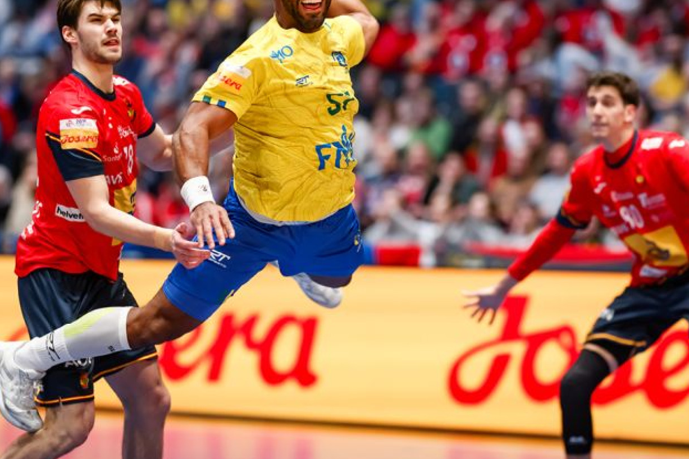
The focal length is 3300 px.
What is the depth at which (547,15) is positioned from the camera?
36410 millimetres

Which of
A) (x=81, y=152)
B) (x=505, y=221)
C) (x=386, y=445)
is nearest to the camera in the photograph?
(x=81, y=152)

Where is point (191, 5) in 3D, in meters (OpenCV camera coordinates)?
(-1.98, -2.91, 42.83)

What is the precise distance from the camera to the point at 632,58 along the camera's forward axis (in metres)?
34.5

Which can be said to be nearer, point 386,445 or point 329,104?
point 329,104

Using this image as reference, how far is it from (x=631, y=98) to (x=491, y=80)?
16.9 metres

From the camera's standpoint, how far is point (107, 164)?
1537 centimetres

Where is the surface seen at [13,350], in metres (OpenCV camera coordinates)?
(-1.54, 0.56, 15.36)

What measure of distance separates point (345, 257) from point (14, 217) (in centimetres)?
1851

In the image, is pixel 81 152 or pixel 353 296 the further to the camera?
pixel 353 296

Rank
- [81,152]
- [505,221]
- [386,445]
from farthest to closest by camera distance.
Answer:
1. [505,221]
2. [386,445]
3. [81,152]

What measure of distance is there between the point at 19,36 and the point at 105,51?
99.3 ft

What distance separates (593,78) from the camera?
59.5 ft

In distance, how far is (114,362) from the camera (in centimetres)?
1527

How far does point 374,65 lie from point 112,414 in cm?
1037

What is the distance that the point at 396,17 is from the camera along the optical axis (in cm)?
3781

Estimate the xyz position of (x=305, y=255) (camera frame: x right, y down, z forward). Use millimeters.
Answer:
(-189, 128, 16128)

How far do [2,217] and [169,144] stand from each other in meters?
18.6

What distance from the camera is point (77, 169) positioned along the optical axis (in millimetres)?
14785

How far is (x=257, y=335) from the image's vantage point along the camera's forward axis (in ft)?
91.8

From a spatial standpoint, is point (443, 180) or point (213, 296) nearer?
point (213, 296)

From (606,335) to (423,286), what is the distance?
361 inches

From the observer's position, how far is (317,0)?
1547 cm
